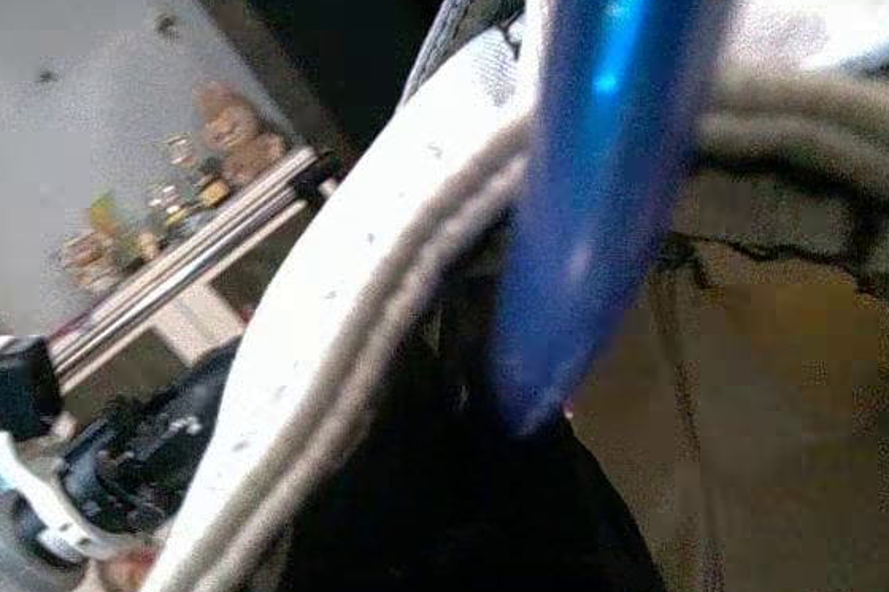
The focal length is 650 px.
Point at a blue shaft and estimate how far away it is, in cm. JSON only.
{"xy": [604, 137], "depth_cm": 5.8}
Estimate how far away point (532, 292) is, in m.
0.064
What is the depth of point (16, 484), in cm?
29.6
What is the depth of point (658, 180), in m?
0.060
